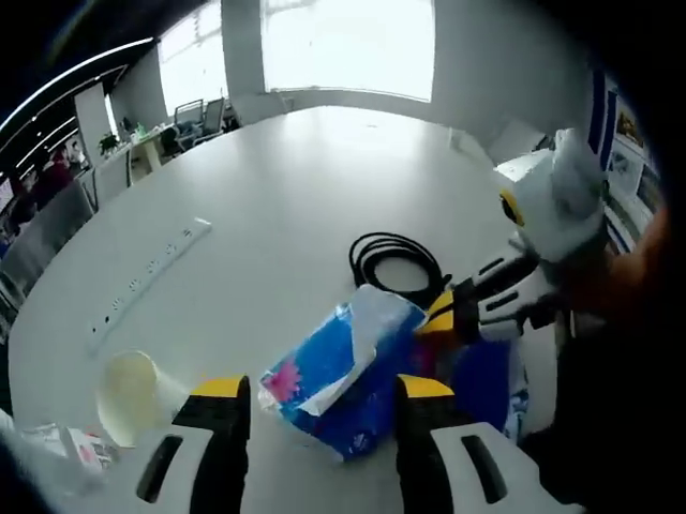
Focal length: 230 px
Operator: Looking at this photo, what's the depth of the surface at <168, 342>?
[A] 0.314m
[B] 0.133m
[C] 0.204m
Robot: [C]
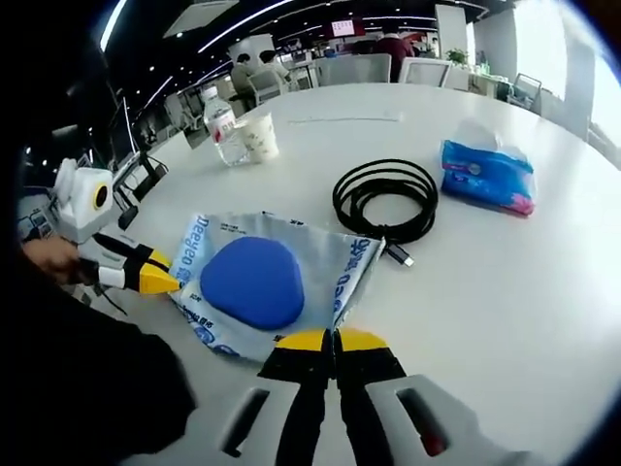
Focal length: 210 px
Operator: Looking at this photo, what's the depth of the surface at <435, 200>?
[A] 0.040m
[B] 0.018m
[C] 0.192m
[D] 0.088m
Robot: [C]
